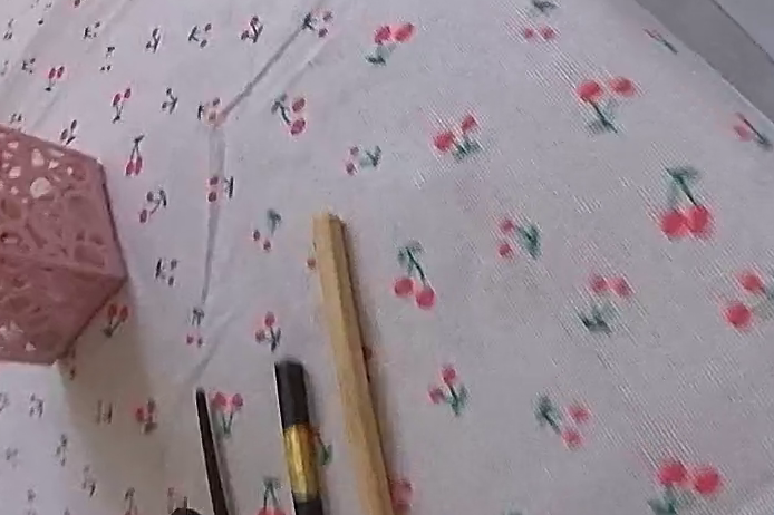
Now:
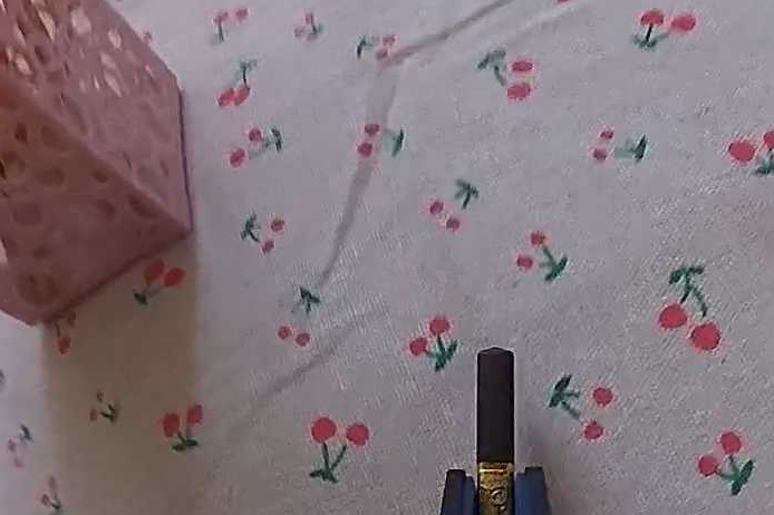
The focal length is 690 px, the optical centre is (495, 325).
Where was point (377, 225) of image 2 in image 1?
[226, 253]
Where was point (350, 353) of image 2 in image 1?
[225, 348]
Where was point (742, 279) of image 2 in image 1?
[448, 247]
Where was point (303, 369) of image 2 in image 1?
[203, 363]
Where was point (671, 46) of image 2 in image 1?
[396, 56]
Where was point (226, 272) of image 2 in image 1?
[151, 303]
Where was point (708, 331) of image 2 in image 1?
[427, 294]
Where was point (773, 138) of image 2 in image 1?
[467, 122]
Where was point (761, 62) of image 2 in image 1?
[461, 52]
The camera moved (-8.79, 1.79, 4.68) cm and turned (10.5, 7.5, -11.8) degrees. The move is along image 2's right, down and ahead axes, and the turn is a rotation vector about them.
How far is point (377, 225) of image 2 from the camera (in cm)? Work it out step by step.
Match in image 1: (226, 253)
Lens distortion: too large to triangulate
Depth by eye ~ 16.3 cm
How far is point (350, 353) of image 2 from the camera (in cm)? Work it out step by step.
Match in image 1: (225, 348)
Lens distortion: too large to triangulate
Depth by eye ~ 15.3 cm
